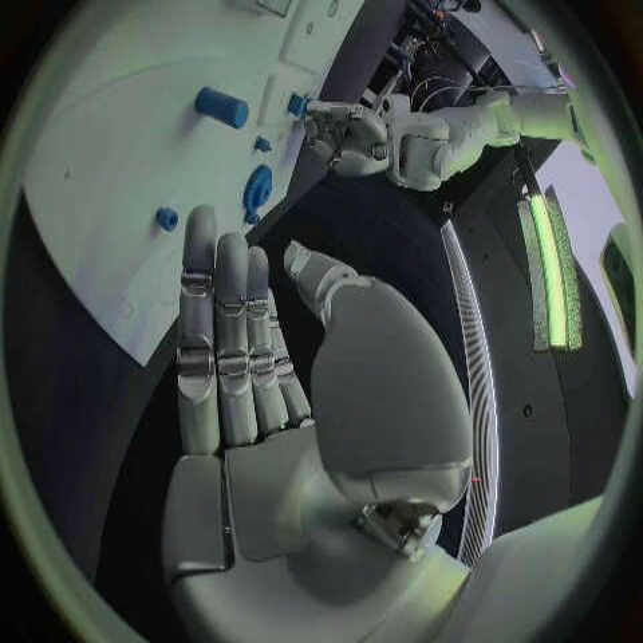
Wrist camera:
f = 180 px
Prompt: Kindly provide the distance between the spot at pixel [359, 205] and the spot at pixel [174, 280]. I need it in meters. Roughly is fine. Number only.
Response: 1.53

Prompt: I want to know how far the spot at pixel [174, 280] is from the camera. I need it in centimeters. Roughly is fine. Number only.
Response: 17

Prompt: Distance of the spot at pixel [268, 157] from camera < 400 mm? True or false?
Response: True.

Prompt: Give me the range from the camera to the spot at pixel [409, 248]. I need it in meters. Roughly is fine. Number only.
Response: 1.49

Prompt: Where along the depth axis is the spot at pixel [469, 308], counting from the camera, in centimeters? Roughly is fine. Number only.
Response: 134

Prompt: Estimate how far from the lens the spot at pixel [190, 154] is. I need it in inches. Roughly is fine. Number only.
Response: 4

